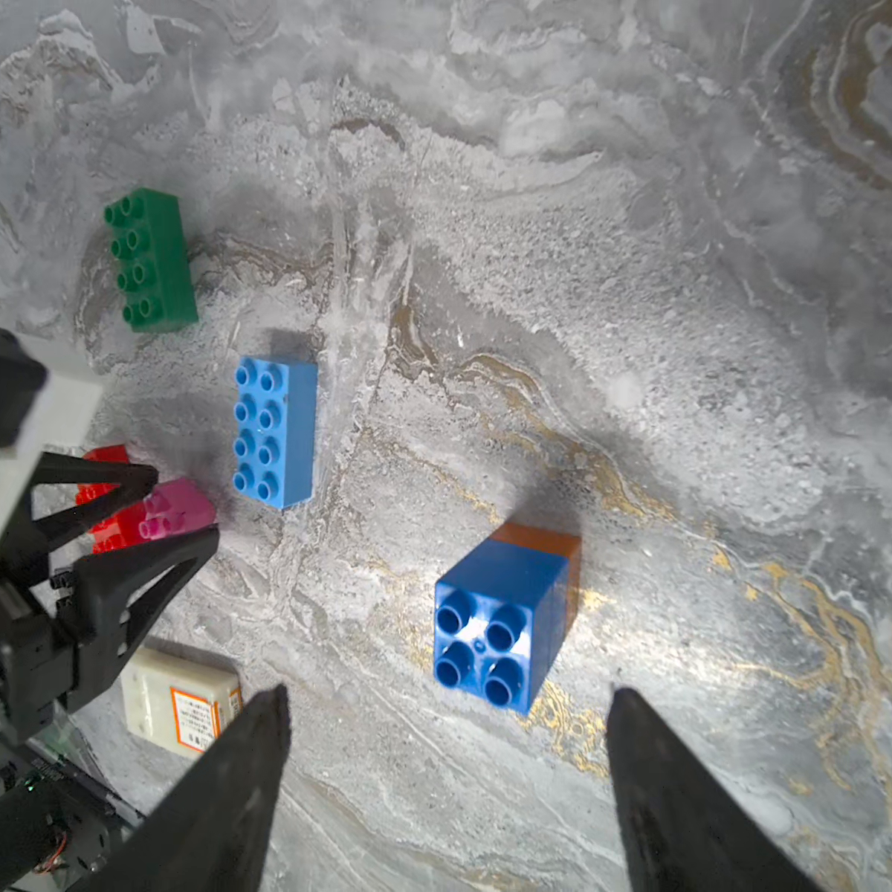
Query: Given the gripper's current pointing direction, how far ahead of the fingertips is the blue building block seen at (274, 410), in cm?
Result: About 14 cm.
Query: how much do we shift the wrist sideways to center the fingers on the blue building block seen at (274, 410)
Use cm.
Result: 8 cm to the left.
Query: How far away along the pointing direction is the blue toy block seen at (502, 596) from the gripper fingertips, in cm?
Result: About 5 cm.
